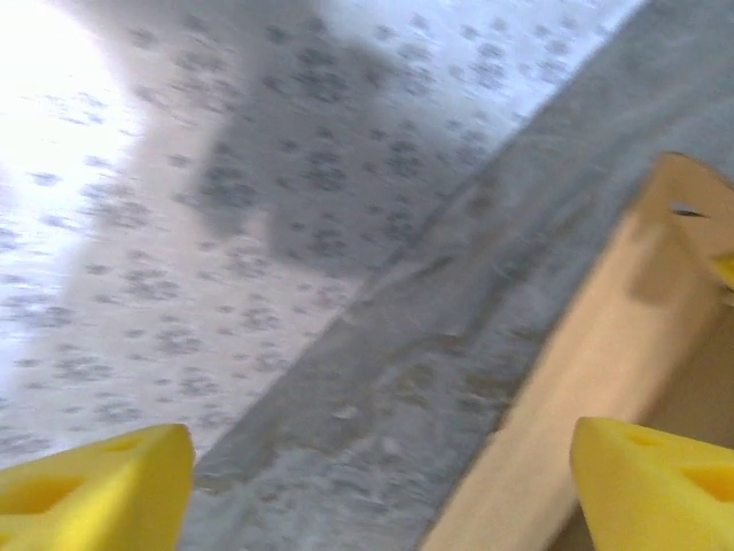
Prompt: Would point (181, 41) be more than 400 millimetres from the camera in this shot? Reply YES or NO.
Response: NO

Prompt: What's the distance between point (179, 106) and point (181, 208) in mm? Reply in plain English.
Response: It's about 85 millimetres.

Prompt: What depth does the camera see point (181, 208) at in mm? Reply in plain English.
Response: The depth is 365 millimetres.

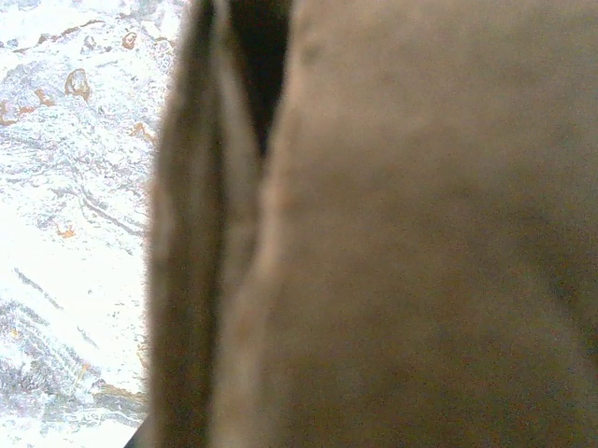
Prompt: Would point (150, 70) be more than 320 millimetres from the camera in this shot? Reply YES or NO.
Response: NO

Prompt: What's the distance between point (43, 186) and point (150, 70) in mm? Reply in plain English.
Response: It's about 79 millimetres.

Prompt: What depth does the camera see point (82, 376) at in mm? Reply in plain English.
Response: The depth is 177 millimetres.

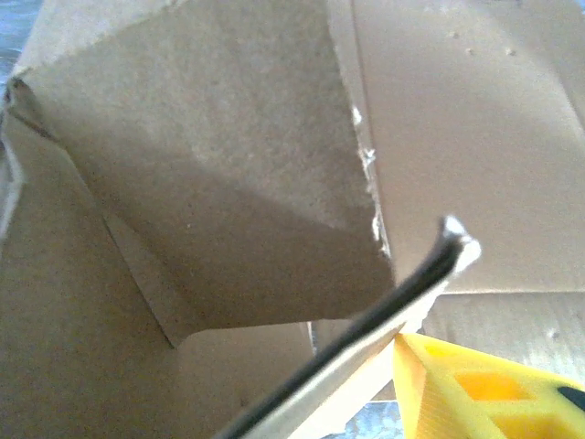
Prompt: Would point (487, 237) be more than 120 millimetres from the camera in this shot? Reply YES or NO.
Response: YES

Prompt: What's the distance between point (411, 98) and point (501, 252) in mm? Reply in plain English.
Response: It's about 126 millimetres.

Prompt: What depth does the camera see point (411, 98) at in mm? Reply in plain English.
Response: The depth is 264 millimetres.

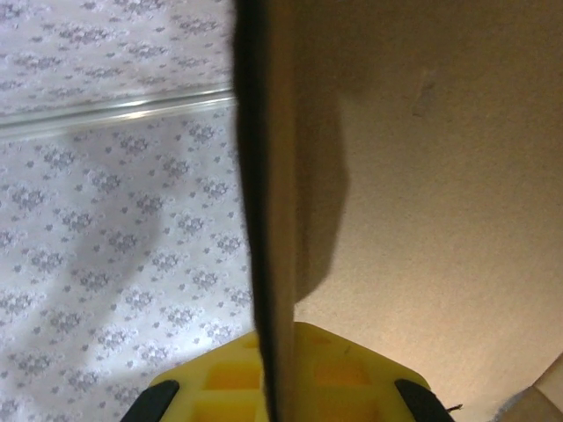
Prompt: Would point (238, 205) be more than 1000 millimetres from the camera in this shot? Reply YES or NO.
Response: NO

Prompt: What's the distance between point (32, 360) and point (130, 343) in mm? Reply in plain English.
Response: It's about 161 millimetres.

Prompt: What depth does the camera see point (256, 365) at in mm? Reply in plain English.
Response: The depth is 71 millimetres.

